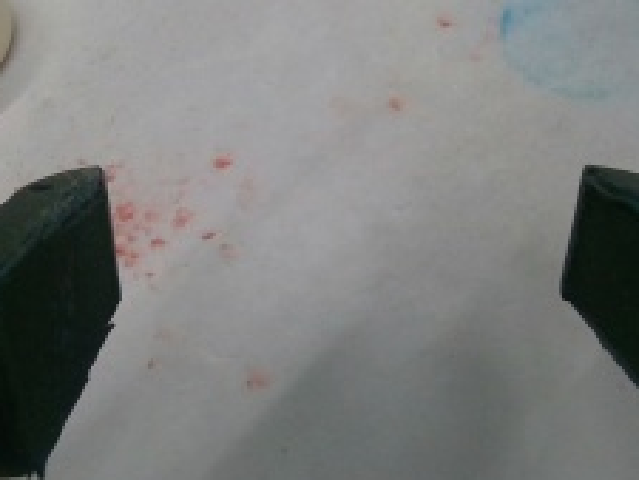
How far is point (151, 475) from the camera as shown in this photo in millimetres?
121

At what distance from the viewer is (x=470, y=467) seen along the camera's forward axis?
10.9cm

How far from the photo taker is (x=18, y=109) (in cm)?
18.5

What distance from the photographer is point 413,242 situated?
134 millimetres

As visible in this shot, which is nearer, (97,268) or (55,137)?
(97,268)

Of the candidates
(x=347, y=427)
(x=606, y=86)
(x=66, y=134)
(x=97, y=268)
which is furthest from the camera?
(x=66, y=134)

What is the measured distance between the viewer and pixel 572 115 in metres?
0.141

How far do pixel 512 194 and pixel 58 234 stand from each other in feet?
0.305

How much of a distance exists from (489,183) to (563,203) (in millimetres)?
16

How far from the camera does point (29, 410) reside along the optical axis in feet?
0.246

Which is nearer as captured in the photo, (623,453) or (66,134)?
(623,453)

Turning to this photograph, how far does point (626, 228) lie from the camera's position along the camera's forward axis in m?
0.076

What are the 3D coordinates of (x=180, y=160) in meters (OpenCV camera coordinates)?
(-0.036, -0.021, 0.160)

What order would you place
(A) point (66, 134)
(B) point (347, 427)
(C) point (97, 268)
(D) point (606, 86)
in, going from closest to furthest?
1. (C) point (97, 268)
2. (B) point (347, 427)
3. (D) point (606, 86)
4. (A) point (66, 134)

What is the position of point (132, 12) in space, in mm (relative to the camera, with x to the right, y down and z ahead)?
(-60, -72, 195)

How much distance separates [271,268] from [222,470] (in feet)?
0.143

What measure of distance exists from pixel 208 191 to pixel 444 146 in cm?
5.8

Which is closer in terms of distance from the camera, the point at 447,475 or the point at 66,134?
the point at 447,475

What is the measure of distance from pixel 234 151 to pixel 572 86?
0.271 feet

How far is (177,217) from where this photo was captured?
0.496ft

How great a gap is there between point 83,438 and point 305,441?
0.048m

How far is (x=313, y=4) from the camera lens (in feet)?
0.584

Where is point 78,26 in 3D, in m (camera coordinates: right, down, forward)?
(-0.078, -0.069, 0.198)
